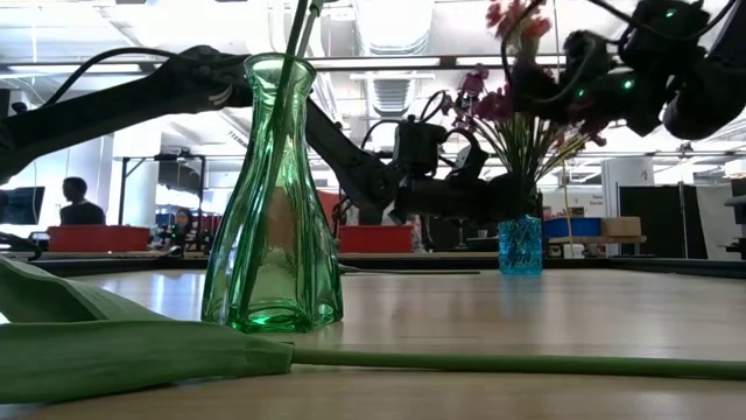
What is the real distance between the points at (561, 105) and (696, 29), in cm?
15.2
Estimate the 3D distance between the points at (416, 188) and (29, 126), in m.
0.441
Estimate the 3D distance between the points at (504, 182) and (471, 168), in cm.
7.3
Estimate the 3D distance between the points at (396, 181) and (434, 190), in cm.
6.1
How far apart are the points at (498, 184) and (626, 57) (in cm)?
21.5
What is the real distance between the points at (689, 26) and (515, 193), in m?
0.256
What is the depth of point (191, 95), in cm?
43.7
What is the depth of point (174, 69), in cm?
43.2
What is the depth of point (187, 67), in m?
0.430
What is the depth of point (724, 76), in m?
0.391
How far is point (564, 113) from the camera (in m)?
0.517
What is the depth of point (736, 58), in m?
0.397
